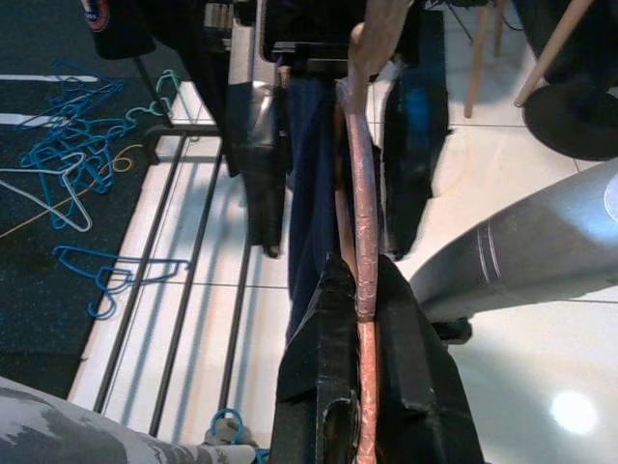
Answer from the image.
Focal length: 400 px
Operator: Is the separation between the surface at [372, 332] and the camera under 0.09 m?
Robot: yes
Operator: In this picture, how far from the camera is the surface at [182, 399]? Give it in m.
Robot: 0.764
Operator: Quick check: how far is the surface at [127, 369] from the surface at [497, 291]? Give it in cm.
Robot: 73.1
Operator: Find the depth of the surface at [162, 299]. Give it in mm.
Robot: 875
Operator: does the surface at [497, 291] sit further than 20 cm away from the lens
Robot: yes
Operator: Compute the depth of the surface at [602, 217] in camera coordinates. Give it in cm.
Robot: 27.3
